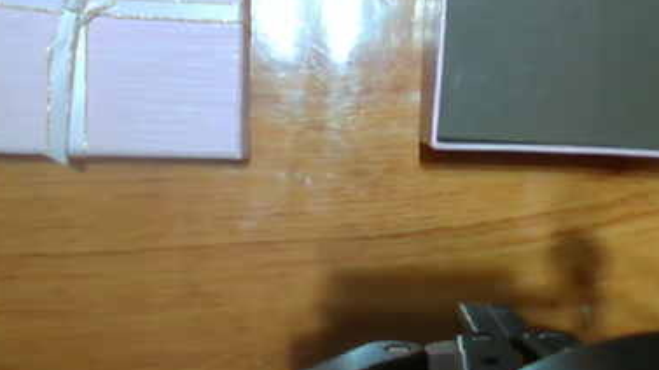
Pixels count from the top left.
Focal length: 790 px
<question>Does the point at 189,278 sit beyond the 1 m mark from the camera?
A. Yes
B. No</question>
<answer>B.</answer>
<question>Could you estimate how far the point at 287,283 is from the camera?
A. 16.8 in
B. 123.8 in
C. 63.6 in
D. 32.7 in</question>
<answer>A.</answer>
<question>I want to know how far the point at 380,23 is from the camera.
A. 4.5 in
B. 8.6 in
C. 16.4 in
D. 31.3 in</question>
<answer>C.</answer>
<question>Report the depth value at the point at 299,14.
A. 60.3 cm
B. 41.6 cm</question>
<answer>B.</answer>
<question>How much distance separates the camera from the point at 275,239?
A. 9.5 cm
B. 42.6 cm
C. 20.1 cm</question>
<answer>B.</answer>
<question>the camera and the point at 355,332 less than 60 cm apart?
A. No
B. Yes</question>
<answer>B.</answer>
